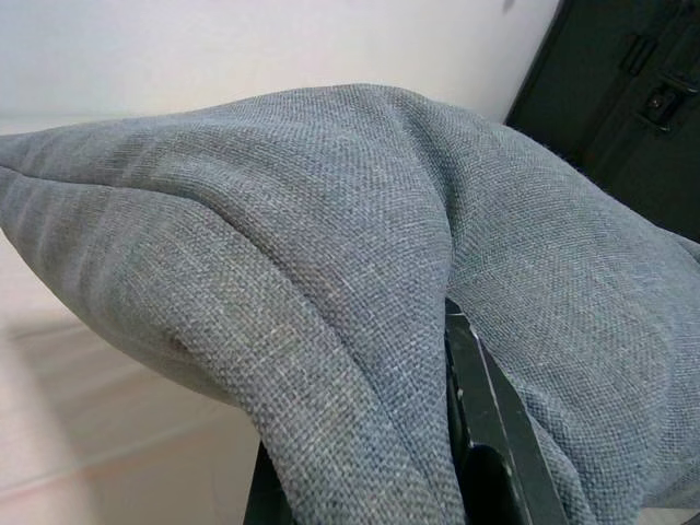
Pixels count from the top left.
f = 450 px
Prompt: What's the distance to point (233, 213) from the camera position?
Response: roughly 7 cm

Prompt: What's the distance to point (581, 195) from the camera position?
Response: roughly 13 cm

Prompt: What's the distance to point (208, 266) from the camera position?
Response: roughly 7 cm

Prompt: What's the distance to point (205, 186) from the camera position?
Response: roughly 8 cm

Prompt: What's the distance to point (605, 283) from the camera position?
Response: roughly 11 cm

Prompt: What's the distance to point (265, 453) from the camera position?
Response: roughly 6 cm

